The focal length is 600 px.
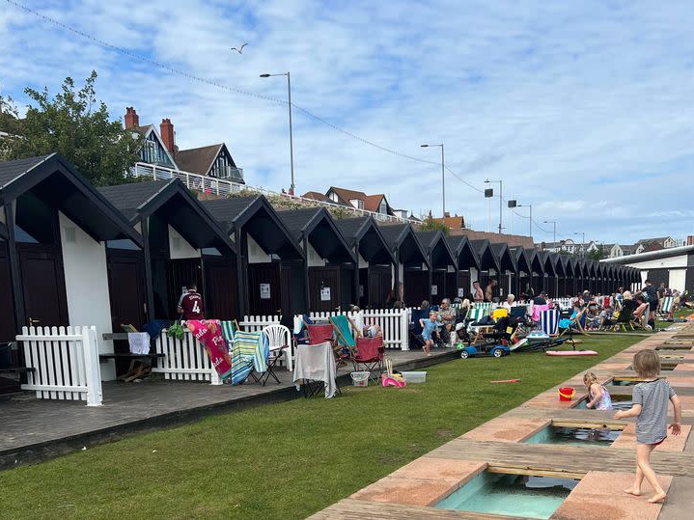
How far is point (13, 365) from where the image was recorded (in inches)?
327

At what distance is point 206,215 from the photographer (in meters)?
11.3

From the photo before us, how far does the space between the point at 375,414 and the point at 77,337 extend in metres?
4.09

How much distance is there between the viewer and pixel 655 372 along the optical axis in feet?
14.3

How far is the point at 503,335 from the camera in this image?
14.6m

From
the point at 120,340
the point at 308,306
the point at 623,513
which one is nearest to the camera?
the point at 623,513

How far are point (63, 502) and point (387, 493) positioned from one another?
2514mm

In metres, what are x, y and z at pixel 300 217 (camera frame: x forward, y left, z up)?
(15.13, 1.18, 1.08)

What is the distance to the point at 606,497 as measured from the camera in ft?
14.2

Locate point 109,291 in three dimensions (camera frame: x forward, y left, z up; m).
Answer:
(10.59, 4.23, -0.57)

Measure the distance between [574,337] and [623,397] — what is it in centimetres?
1082

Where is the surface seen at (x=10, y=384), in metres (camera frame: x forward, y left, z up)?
(8.75, 4.96, -1.83)

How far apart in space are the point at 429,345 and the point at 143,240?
286 inches

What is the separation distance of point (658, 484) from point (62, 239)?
29.9ft

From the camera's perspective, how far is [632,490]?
4351mm

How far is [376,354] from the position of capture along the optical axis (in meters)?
10.6

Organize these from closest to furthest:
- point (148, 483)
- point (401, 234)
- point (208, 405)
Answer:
point (148, 483) → point (208, 405) → point (401, 234)

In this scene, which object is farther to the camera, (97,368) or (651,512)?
(97,368)

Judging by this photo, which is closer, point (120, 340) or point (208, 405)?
point (208, 405)

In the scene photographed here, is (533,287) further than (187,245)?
Yes

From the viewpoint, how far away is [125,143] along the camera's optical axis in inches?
1076

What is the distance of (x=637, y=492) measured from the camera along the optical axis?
170 inches

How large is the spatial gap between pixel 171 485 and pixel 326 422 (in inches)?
105
